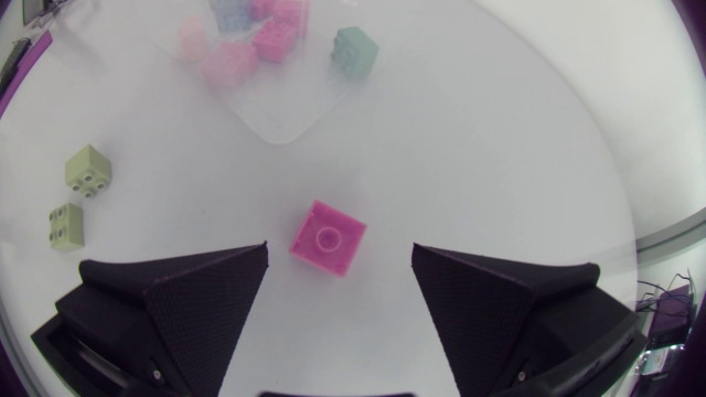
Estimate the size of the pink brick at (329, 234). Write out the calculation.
Actual size ≈ 3.1 cm
Opposite edges: (314, 266), (340, 213)
Apparent size = √((340 - 314)² + (266 - 213)²) = 59 px
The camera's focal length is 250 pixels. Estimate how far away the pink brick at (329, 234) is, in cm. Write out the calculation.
Distance = focal length · actual size / apparent size = 250 · 3.1 / 59 = 13.1 cm
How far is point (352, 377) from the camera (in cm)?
11.9
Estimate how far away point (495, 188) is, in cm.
18.5
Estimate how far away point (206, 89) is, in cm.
16.8
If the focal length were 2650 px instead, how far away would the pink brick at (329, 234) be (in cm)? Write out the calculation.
Distance = focal length · actual size / apparent size = 2650 · 3.1 / 59 = 139.2 cm
